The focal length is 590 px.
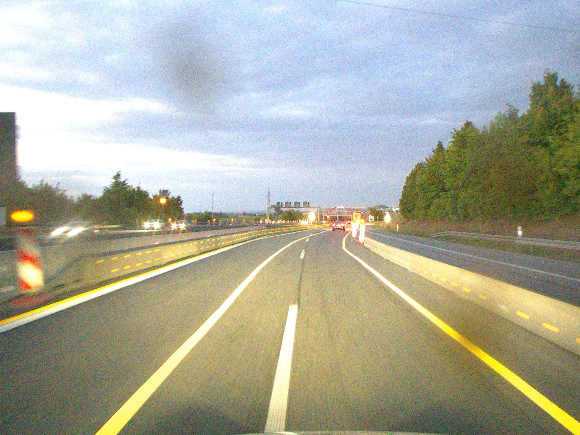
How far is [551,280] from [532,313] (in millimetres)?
8149

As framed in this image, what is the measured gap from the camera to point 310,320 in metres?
8.96

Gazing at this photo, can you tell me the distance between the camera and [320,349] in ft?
22.9

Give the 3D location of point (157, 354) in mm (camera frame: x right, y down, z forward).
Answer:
(-1490, 1472, 6688)

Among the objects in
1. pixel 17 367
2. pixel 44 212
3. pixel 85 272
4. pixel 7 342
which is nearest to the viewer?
pixel 17 367

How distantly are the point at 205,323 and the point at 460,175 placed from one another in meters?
58.2

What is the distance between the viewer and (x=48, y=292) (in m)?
10.7

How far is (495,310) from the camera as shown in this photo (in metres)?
9.84

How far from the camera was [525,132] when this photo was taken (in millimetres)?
44008

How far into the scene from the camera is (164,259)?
62.7ft

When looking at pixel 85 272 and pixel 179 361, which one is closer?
pixel 179 361

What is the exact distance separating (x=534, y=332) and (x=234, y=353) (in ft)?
14.0

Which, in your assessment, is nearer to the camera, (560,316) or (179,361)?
(179,361)

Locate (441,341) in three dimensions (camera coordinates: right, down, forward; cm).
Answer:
(194, 151, 741)

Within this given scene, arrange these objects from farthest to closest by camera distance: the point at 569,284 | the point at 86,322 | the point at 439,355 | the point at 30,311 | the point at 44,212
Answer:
the point at 44,212
the point at 569,284
the point at 30,311
the point at 86,322
the point at 439,355

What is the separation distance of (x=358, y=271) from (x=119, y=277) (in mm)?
6802

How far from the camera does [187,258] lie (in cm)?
2219

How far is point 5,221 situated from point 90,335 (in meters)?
56.8

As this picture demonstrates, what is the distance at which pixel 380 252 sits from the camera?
2603 cm

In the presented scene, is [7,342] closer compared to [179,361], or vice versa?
[179,361]

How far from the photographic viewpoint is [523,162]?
4321 centimetres

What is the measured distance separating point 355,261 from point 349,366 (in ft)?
51.1

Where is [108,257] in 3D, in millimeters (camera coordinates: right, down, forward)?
(-4238, 894, 13879)
